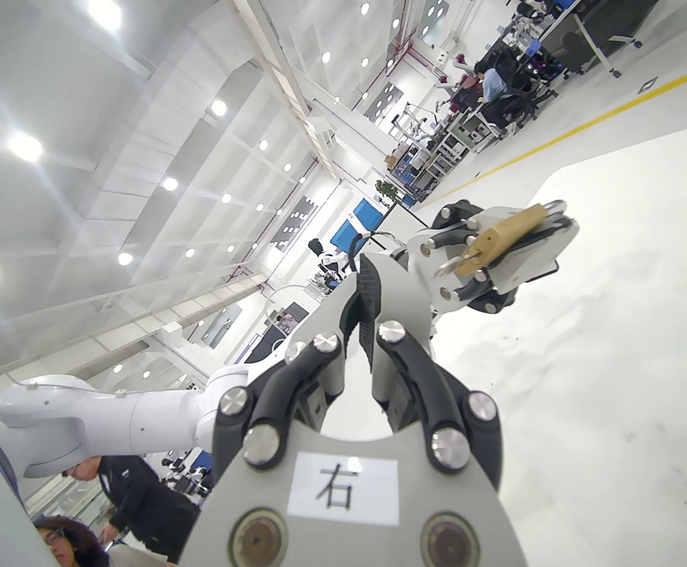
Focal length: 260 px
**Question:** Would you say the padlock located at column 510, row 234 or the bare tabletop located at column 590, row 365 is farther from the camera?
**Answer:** the bare tabletop

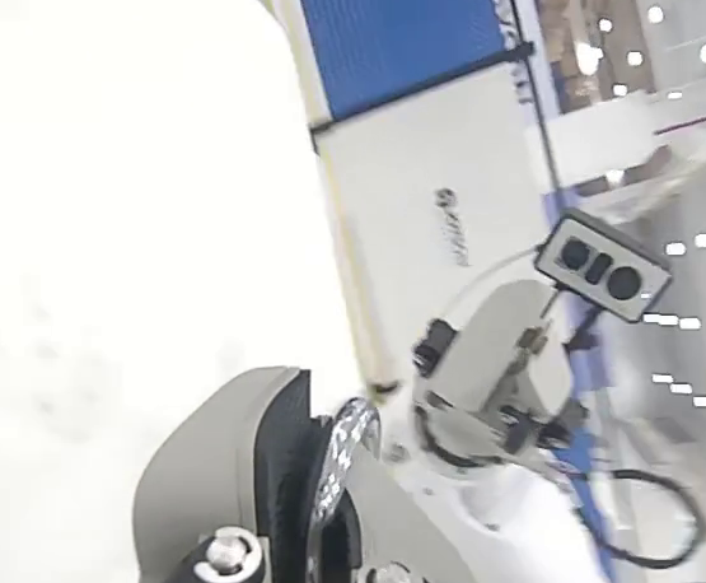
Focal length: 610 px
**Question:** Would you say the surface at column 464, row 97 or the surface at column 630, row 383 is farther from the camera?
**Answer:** the surface at column 630, row 383

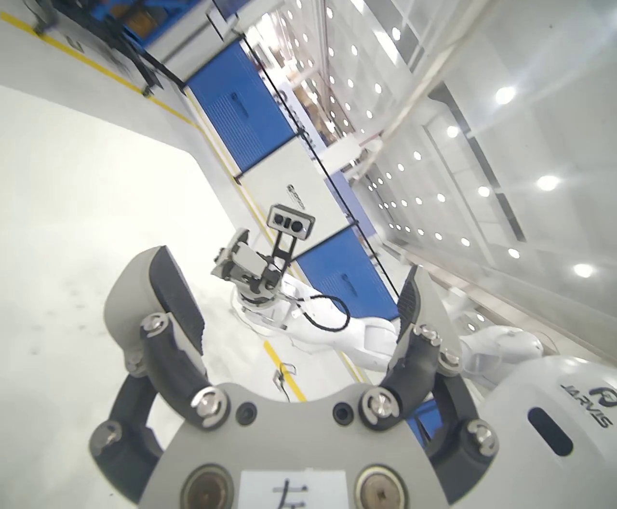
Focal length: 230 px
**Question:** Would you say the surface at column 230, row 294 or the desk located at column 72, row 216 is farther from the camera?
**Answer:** the surface at column 230, row 294

